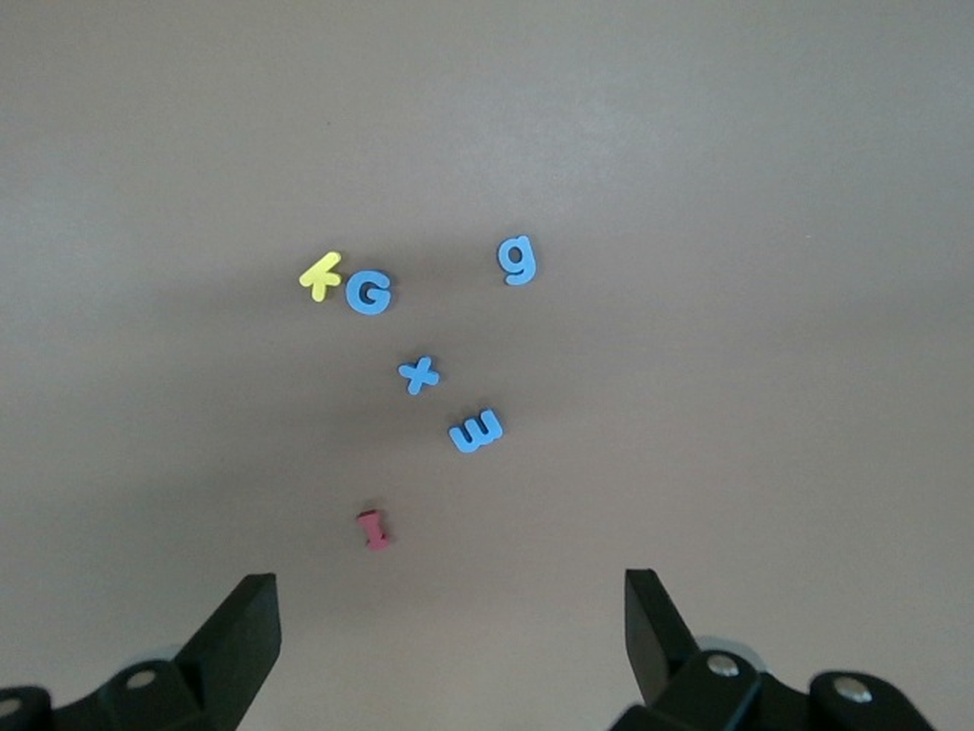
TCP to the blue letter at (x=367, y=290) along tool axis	27.1 centimeters
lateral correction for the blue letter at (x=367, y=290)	7.5 centimeters left
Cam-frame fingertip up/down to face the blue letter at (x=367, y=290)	up
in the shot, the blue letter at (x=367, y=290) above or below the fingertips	above
